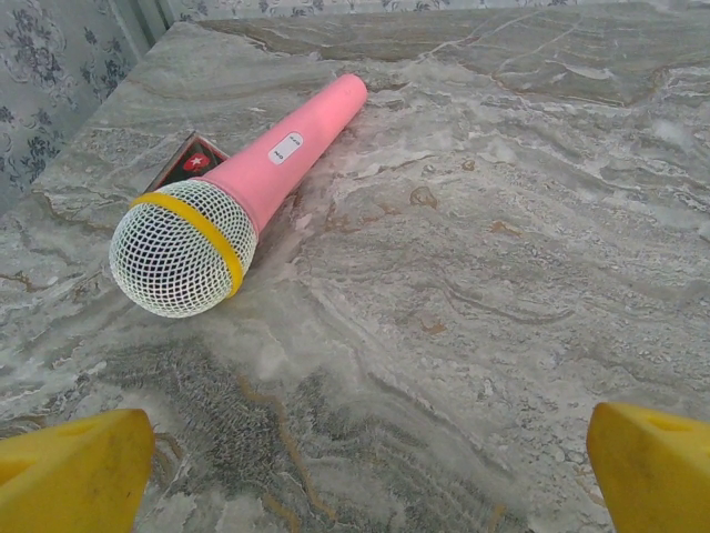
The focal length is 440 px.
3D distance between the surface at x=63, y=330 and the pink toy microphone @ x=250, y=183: 4.2 inches
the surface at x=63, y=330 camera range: 7.5 inches
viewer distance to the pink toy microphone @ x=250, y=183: 7.4 inches
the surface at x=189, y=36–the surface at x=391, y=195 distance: 10.9 inches
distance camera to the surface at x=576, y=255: 7.4 inches
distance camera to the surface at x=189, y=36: 14.7 inches
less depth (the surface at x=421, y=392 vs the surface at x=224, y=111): the surface at x=421, y=392
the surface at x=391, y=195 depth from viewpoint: 8.8 inches
